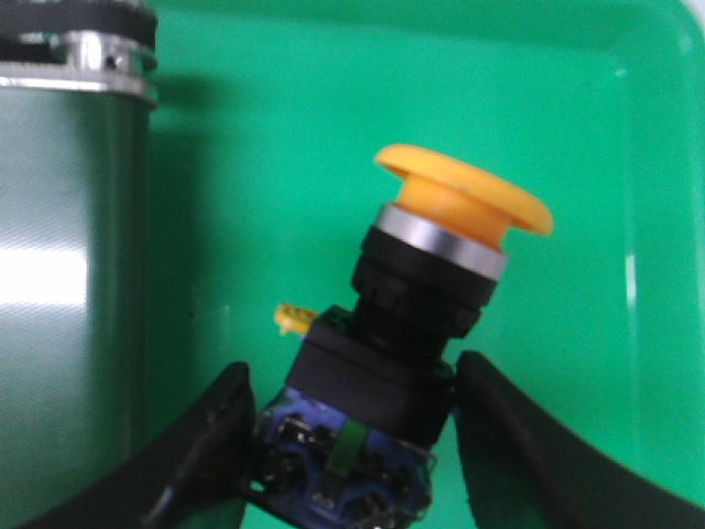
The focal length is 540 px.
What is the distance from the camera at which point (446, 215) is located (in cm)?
10.4

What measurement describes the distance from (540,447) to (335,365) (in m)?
0.04

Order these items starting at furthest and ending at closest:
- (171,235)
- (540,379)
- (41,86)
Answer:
1. (540,379)
2. (171,235)
3. (41,86)

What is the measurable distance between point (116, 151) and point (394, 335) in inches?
3.78

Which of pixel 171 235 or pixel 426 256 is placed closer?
pixel 426 256

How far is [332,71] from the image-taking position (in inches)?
9.16

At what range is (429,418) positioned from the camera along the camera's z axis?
103mm

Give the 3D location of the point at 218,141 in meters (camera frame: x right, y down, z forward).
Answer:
(-0.052, -0.044, 0.219)

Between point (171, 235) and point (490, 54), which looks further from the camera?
point (490, 54)

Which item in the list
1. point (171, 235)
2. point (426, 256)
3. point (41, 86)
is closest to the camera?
point (426, 256)

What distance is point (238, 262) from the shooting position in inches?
8.51

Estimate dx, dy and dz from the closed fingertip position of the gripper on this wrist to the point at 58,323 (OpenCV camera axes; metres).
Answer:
(-0.079, -0.013, 0.026)

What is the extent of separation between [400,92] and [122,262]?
0.14 m

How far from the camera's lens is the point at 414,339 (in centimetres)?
10.5

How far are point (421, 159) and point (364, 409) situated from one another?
0.05 m

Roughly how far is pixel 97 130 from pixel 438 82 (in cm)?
15.1

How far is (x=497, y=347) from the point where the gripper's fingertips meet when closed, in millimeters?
129

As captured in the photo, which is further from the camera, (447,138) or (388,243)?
(447,138)

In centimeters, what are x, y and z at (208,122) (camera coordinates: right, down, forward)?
(-5.6, -5.2, 21.8)

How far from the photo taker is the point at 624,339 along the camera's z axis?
0.24m

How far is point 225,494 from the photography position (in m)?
0.09

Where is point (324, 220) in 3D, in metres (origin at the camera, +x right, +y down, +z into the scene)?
(-0.010, -0.013, 0.225)

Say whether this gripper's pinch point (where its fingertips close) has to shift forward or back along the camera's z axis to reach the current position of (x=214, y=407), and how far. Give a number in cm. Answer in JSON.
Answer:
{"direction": "back", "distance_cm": 2.4}

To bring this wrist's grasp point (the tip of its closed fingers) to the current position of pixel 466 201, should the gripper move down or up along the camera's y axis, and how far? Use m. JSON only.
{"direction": "up", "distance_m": 0.042}

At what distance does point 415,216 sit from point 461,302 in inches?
0.73

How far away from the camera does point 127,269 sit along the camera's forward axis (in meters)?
0.15

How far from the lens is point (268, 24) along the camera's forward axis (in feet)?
0.74
